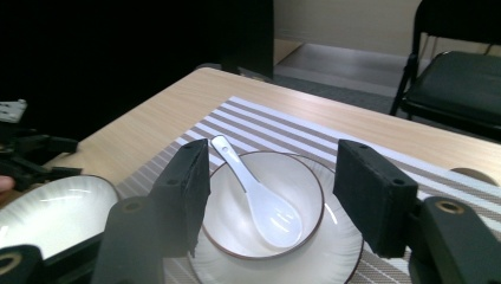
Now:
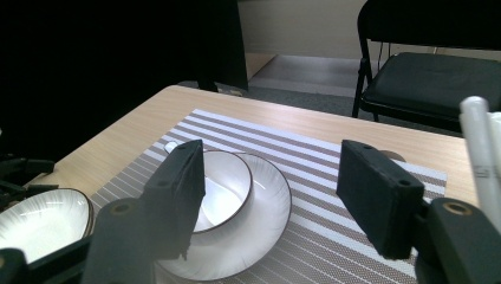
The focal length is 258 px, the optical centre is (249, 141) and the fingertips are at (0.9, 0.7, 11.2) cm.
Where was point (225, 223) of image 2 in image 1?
[293, 250]
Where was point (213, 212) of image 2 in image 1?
[267, 228]
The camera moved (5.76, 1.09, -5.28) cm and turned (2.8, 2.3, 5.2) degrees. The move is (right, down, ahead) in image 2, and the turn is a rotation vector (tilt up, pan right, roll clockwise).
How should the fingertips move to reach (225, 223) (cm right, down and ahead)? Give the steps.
Same point in image 1: (293, 250)
Lens distortion: small
Corrected for the turn = (293, 250) rotated by (-2.8, -2.3, -5.2) degrees = (294, 260)
Disparity in x = 294 − 225 = 69 px
Pixels from centre = 294 − 249 = 45 px
Depth = (focal length × move right − pixels from centre × move ahead) ÷ disparity = (258 × 5.76 − 45 × (-5.28)) ÷ 69 = (1486.08 − (-237.6)) ÷ 69 = 1723.68 ÷ 69 = 25.0 cm
Right of the camera = (x − centre x) × depth ÷ focal length = (225 − 249) × 25.0 ÷ 258 = -2.3 cm
Down from the camera = (y − centre y) × depth ÷ focal length = (223 − 141) × 25.0 ÷ 258 = 7.9 cm
Offset = (right, down, depth) − fingertips = (-2.3, 7.9, 25.0) − (0.9, 0.7, 11.2) = (-3.2, 7.2, 13.8) cm
Would the fingertips close on that exact spot? no
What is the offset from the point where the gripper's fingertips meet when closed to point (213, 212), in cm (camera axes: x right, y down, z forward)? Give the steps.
Same point in image 1: (267, 228)
Lens distortion: small
Corrected for the turn = (267, 228) rotated by (-2.8, -2.3, -5.2) degrees = (265, 240)
Disparity in x = 265 − 213 = 52 px
Pixels from centre = 265 − 249 = 16 px
Depth = (focal length × move right − pixels from centre × move ahead) ÷ disparity = (258 × 5.76 − 16 × (-5.28)) ÷ 52 = (1486.08 − (-84.48)) ÷ 52 = 1570.56 ÷ 52 = 30.2 cm
Right of the camera = (x − centre x) × depth ÷ focal length = (213 − 249) × 30.2 ÷ 258 = -4.2 cm
Down from the camera = (y − centre y) × depth ÷ focal length = (212 − 141) × 30.2 ÷ 258 = 8.3 cm
Offset = (right, down, depth) − fingertips = (-4.2, 8.3, 30.2) − (0.9, 0.7, 11.2) = (-5.1, 7.6, 19.0) cm
Would the fingertips close on that exact spot? no
